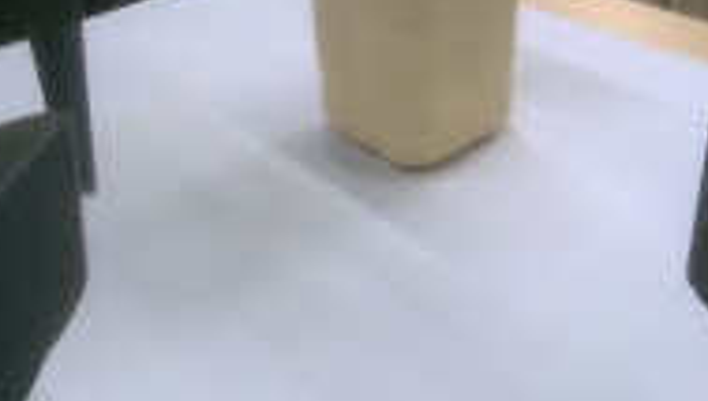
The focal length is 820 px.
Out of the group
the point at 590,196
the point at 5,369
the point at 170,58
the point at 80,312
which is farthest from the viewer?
the point at 170,58

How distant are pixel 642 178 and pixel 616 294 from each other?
0.084 m

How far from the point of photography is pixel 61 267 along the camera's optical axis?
0.315ft

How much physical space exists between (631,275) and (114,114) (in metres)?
0.293

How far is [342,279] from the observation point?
0.351 metres

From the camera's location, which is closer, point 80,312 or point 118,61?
point 80,312

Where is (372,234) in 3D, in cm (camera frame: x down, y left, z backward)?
(1.4, -0.8, -37.4)

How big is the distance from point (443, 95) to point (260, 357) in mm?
150

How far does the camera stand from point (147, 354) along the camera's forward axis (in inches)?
12.62

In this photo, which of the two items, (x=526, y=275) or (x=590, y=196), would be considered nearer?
(x=526, y=275)

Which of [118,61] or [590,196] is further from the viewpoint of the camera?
[118,61]

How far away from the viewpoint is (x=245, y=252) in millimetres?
366

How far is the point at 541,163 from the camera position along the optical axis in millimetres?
412

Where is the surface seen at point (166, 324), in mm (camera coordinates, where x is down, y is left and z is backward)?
(49, 76, -333)

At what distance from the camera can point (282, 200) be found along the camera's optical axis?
1.302 feet

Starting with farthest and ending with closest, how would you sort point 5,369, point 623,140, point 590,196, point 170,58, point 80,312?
1. point 170,58
2. point 623,140
3. point 590,196
4. point 80,312
5. point 5,369

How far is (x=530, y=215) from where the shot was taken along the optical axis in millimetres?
379

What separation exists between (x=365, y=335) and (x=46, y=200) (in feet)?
0.796

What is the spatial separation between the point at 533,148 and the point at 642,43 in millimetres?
182

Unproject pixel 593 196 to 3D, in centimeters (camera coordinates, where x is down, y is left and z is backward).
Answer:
(-0.3, -11.1, -38.9)

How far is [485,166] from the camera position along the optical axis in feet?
1.346

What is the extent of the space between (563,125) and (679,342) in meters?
0.153

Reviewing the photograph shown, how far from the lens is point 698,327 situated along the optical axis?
0.321 meters
